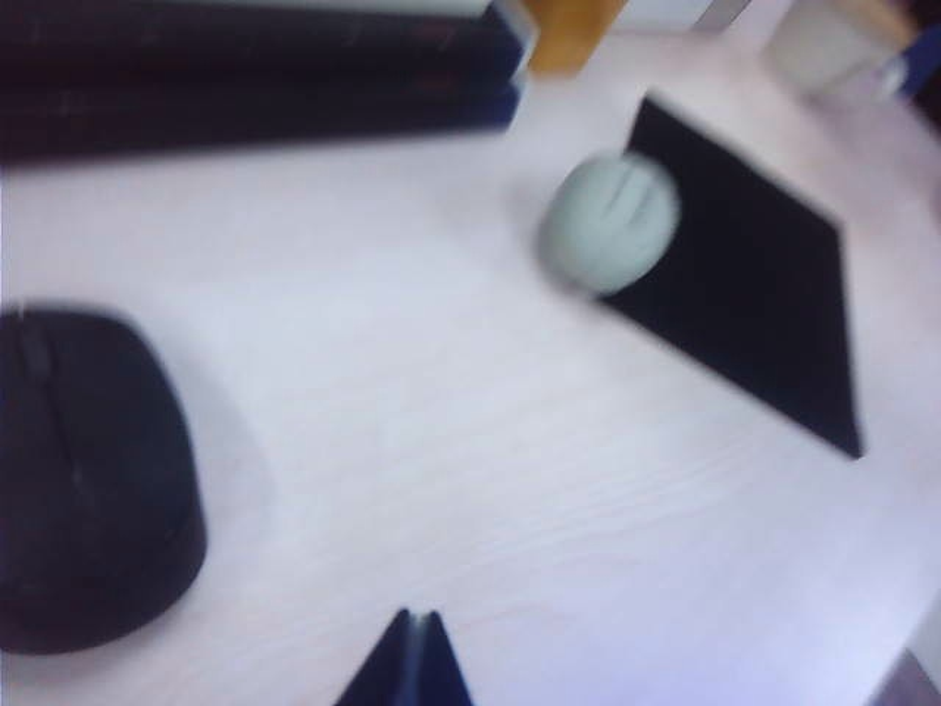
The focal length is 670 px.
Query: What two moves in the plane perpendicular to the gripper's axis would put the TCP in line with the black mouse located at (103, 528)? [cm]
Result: Shift 8.2cm left and 3.5cm down.
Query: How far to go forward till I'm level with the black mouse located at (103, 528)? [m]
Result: The black mouse located at (103, 528): 0.055m.
